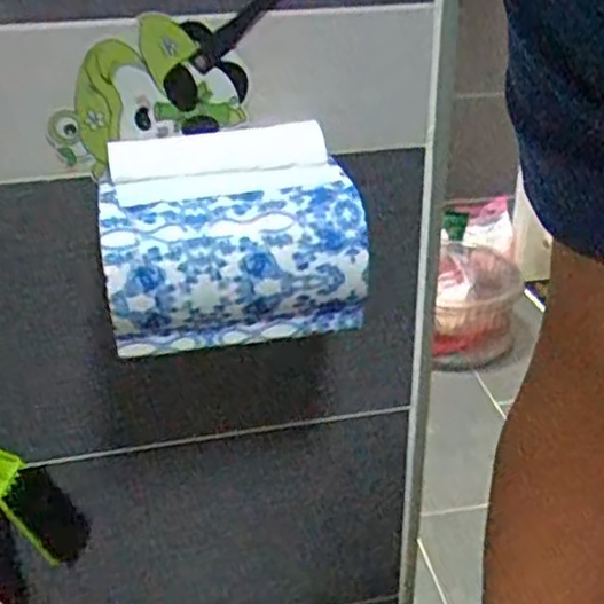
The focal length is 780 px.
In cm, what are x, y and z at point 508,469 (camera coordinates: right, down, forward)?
(11.1, 9.0, 41.9)

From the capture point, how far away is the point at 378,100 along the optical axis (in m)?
0.701

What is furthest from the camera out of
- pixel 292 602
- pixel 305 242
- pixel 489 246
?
pixel 489 246

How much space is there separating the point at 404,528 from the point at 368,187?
479 mm

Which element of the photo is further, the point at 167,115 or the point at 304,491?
the point at 304,491

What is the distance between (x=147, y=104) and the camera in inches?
26.07

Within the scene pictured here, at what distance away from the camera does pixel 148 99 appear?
2.161 ft

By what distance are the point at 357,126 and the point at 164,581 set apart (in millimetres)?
591

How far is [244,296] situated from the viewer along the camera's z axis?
0.621 metres

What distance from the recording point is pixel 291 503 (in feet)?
3.097

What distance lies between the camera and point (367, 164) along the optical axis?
2.367 ft

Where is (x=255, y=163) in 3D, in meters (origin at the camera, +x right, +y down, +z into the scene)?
(-0.042, -0.123, 0.688)

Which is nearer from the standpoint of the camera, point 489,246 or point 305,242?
point 305,242

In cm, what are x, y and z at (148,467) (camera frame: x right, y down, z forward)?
(-16.4, 17.6, 83.8)

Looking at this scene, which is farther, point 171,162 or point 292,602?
point 292,602

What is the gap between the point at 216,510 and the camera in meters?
0.913

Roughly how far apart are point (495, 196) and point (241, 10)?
193.2cm

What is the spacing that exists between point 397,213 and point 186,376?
282mm

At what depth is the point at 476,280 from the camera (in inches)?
90.58

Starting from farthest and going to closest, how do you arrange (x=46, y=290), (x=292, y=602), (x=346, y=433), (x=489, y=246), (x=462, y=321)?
(x=489, y=246) > (x=462, y=321) > (x=292, y=602) > (x=346, y=433) > (x=46, y=290)

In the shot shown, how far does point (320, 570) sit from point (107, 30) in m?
0.707

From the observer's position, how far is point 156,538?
2.964 ft

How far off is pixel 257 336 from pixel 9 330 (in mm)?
279
